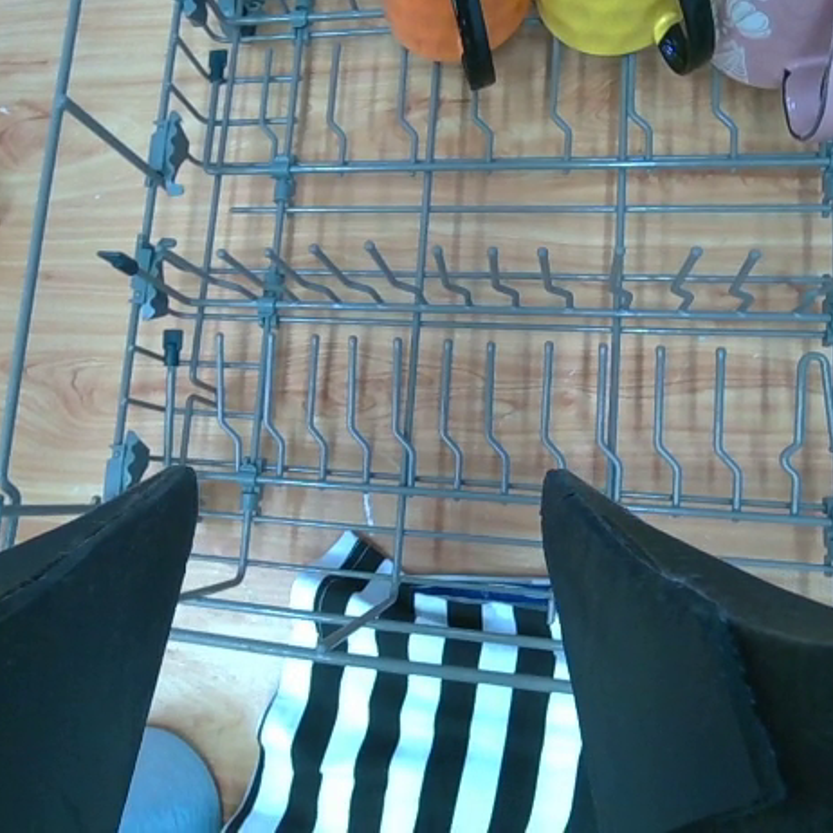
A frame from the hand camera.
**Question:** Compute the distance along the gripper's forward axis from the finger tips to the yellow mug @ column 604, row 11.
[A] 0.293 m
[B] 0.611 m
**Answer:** A

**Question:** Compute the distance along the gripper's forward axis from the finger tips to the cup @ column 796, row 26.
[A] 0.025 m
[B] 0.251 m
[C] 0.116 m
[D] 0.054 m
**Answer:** B

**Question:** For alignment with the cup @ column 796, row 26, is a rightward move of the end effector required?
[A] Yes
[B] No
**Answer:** A

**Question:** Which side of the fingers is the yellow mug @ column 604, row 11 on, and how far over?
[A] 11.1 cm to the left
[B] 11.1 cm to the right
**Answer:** B

